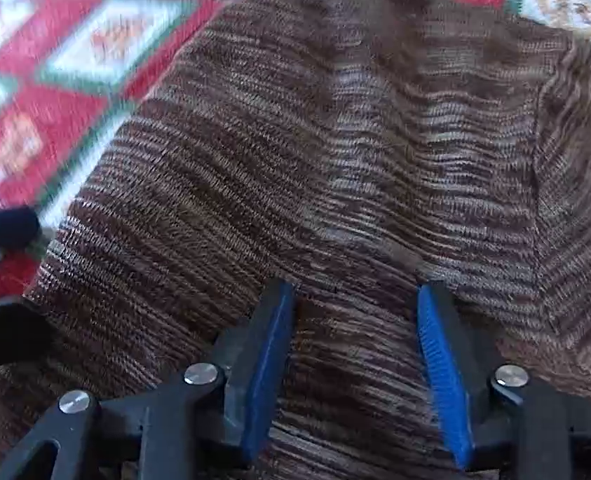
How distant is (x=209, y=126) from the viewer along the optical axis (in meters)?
0.140

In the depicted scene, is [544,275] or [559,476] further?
[544,275]

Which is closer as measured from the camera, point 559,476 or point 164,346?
point 559,476

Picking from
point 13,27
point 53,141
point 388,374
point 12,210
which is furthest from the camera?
point 13,27

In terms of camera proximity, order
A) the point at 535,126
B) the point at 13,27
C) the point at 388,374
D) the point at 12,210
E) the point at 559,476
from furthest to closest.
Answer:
1. the point at 13,27
2. the point at 12,210
3. the point at 535,126
4. the point at 388,374
5. the point at 559,476

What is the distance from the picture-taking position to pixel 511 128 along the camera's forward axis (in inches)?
5.37

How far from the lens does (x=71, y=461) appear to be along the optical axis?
58mm

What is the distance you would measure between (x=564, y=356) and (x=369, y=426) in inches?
2.35

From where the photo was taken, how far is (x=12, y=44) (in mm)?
279

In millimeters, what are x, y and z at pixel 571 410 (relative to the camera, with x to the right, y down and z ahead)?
(50, 34, 65)

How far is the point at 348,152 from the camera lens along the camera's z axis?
5.52 inches

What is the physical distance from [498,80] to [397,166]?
0.063 metres

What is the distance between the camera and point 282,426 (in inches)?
4.38

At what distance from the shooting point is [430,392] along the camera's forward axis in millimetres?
108

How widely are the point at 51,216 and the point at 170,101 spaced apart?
0.089 m

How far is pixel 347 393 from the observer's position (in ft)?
0.368

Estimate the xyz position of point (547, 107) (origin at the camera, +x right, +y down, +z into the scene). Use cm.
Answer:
(9.4, -4.8, 13.6)

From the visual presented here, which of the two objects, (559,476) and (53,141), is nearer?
(559,476)

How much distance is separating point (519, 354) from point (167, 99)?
0.143 meters

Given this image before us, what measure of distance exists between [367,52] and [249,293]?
0.346 ft

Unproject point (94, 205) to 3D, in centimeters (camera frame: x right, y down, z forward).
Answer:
(-6.2, -0.9, 12.3)

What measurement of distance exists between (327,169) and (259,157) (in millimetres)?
23

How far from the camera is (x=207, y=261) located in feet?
0.415
